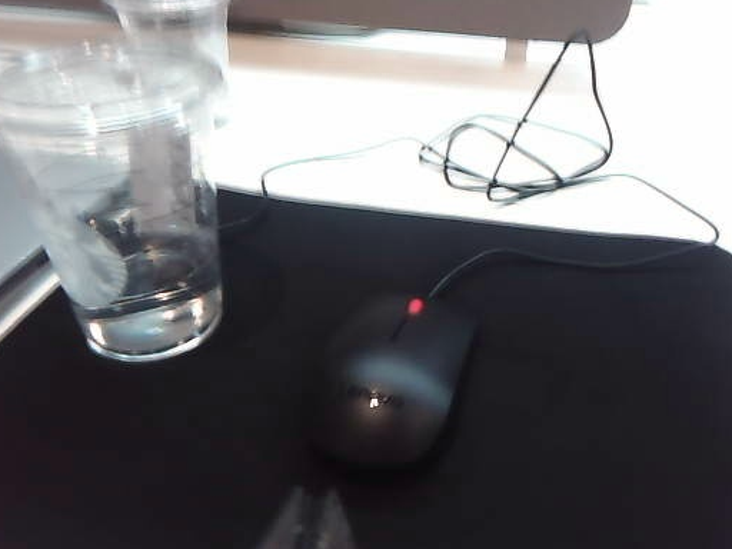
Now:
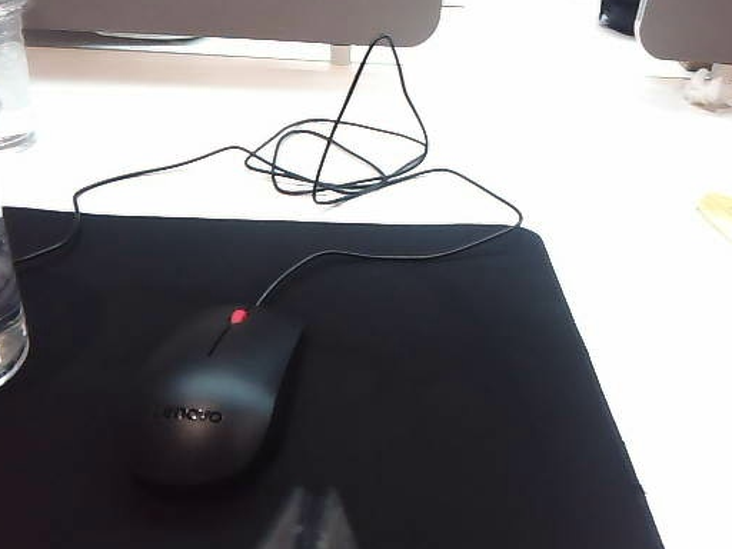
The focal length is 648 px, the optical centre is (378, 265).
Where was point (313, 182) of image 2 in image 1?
[489, 180]
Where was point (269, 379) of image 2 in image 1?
[444, 372]
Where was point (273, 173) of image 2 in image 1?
[446, 166]
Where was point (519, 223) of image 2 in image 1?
[714, 241]
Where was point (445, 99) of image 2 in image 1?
[627, 100]
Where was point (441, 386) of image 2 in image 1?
[621, 404]
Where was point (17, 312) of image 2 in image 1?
[216, 279]
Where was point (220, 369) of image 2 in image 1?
[399, 356]
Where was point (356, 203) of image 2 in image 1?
[530, 203]
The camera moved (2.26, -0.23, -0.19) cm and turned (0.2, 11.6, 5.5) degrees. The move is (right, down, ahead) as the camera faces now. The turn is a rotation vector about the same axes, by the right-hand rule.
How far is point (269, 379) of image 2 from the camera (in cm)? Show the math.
Match in image 1: (444, 372)
Lens distortion: small
Corrected for the turn = (444, 372) rotated by (-0.2, -11.6, -5.5) degrees = (323, 374)
Parallax in x = 323 - 269 = 54 px
Pixels from centre = 323 - 378 = -55 px
Depth = (focal length * move right - pixels from centre * move ahead) / parallax = (648 * 2.26 - (-55) * (-0.19)) / 54 = (1464.48 - 10.45) / 54 = 1454.03 / 54 = 26.9 cm
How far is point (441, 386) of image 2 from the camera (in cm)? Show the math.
Match in image 1: (621, 404)
Lens distortion: small
Corrected for the turn = (621, 404) rotated by (-0.2, -11.6, -5.5) degrees = (492, 382)
Parallax in x = 492 - 441 = 51 px
Pixels from centre = 492 - 378 = 114 px
Depth = (focal length * move right - pixels from centre * move ahead) / parallax = (648 * 2.26 - 114 * (-0.19)) / 51 = (1464.48 - (-21.66)) / 51 = 1486.14 / 51 = 29.1 cm
